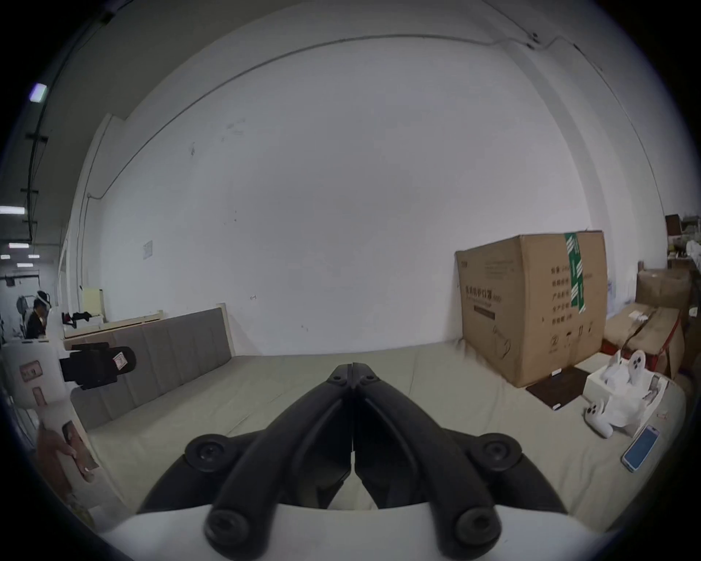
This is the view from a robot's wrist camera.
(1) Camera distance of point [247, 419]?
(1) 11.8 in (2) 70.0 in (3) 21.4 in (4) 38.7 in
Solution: (3) 21.4 in
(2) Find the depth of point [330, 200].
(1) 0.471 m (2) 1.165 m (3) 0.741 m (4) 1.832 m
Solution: (2) 1.165 m
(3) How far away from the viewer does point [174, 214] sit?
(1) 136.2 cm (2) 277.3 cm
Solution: (1) 136.2 cm
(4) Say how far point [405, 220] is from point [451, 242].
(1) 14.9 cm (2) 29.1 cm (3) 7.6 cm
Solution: (2) 29.1 cm
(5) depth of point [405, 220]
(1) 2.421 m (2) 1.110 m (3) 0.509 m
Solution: (2) 1.110 m
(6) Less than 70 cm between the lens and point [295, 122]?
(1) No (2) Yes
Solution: (1) No
